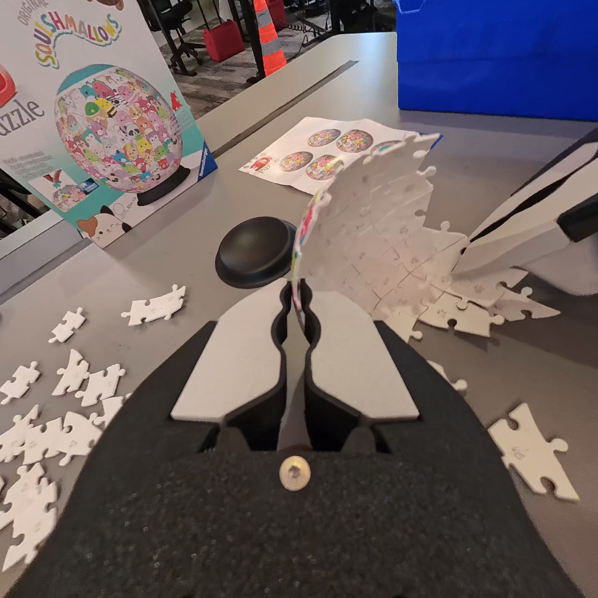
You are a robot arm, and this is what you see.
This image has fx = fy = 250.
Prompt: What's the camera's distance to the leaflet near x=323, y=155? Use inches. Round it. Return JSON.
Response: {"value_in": 12}

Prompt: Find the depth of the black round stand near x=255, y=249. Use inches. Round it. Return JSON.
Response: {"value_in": 9}

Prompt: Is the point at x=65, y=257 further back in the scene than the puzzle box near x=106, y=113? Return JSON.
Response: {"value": true}

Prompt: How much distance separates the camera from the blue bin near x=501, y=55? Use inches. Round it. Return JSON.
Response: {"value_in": 10}

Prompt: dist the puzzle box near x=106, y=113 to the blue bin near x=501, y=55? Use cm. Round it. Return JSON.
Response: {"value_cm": 40}

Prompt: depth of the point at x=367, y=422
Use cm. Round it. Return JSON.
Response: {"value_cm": 6}

